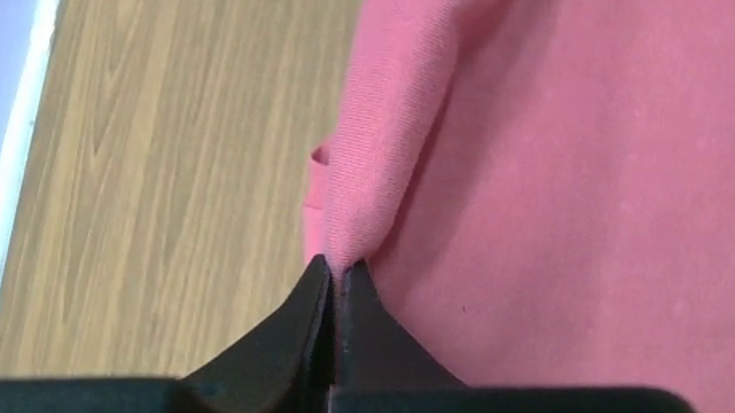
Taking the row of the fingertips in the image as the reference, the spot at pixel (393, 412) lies below it.
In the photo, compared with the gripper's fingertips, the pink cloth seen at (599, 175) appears higher.
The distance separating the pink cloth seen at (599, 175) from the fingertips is 98 mm.
